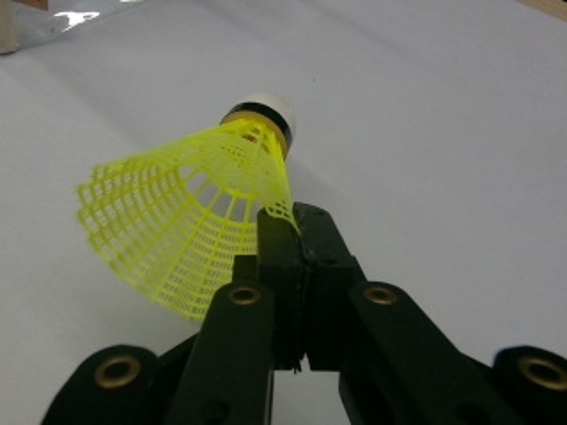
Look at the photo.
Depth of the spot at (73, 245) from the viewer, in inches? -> Approximately 5.9 inches.
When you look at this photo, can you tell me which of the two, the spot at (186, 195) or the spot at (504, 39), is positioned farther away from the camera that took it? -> The spot at (504, 39).
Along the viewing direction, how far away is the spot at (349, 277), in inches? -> Approximately 3.1 inches.
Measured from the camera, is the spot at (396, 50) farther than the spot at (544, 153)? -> Yes.
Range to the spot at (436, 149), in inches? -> Approximately 8.2 inches.
